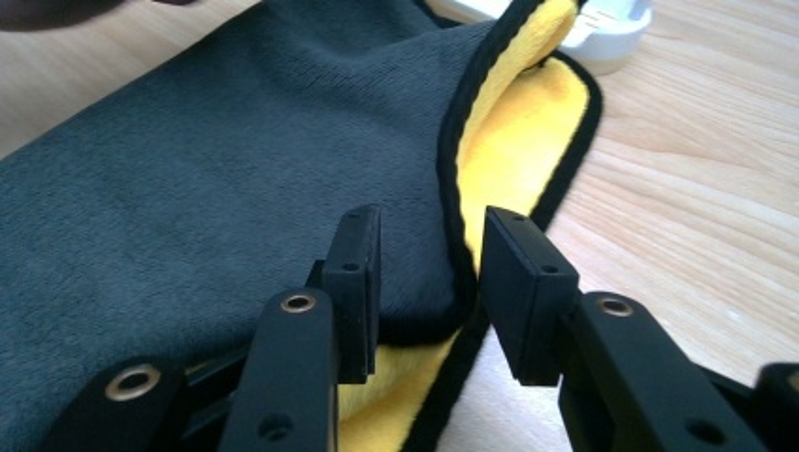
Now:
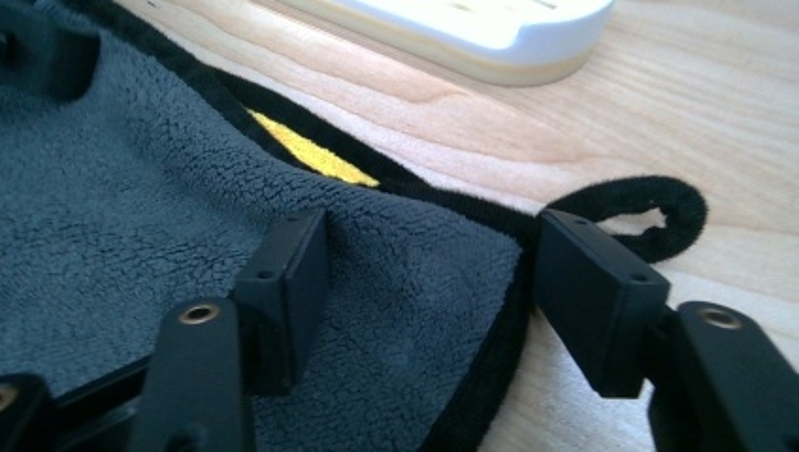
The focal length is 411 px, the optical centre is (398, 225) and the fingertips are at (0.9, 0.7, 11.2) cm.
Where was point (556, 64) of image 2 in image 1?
[606, 63]
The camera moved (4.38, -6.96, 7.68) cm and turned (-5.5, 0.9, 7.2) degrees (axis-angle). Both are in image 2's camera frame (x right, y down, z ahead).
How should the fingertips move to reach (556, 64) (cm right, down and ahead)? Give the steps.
Match in image 1: (606, 63)
Lens distortion: small
Without the rotation = (606, 63) rotated by (5.5, -0.9, -7.2) degrees = (582, -9)
Disparity in y = -9 - 64 = -73 px
Pixels from centre = -9 - 225 = -234 px
Depth = (focal length * move down - pixels from centre * move ahead) / disparity = (411 * (-6.96) - (-234) * 7.68) / (-73) = (-2860.56 - (-1797.12)) / (-73) = -1063.44 / (-73) = 14.6 cm
Right of the camera = (x - centre x) * depth / focal length = (556 - 398) * 14.6 / 411 = 5.6 cm
Down from the camera = (y - centre y) * depth / focal length = (64 - 225) * 14.6 / 411 = -5.7 cm
Offset = (right, down, depth) - fingertips = (5.6, -5.7, 14.6) - (0.9, 0.7, 11.2) = (4.7, -6.4, 3.4) cm
Between the fingers? no
